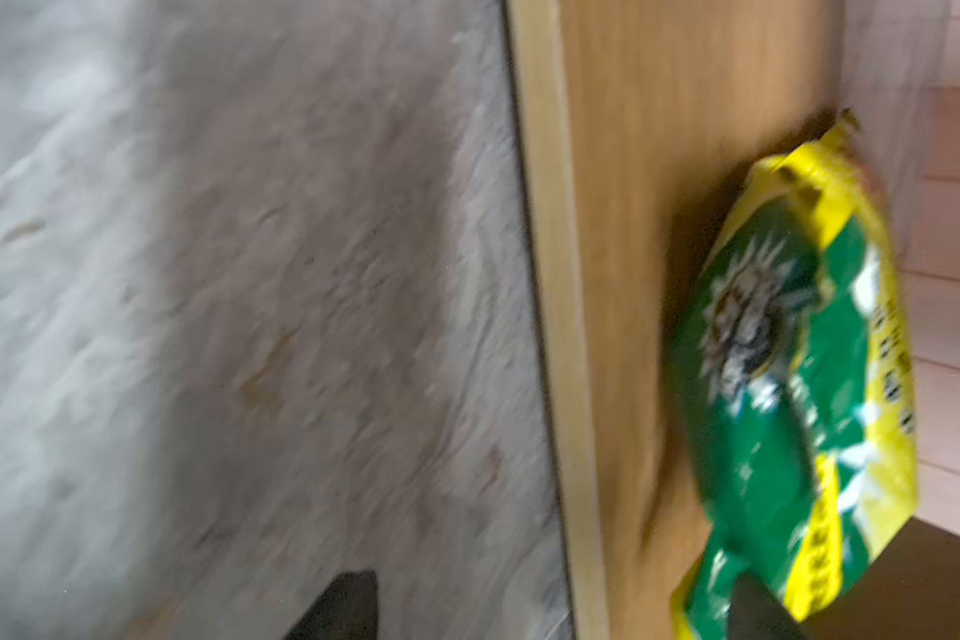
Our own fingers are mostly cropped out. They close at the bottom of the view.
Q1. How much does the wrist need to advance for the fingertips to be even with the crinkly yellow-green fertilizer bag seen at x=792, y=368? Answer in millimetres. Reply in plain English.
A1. Along the tool axis, the crinkly yellow-green fertilizer bag seen at x=792, y=368 sits beyond the tool tip by 39 mm.

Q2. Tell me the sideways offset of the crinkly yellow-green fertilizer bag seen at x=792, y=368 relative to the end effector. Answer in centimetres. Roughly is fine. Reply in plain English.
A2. The sideways correction needed to align the end effector with the crinkly yellow-green fertilizer bag seen at x=792, y=368 is 5 cm to the right.

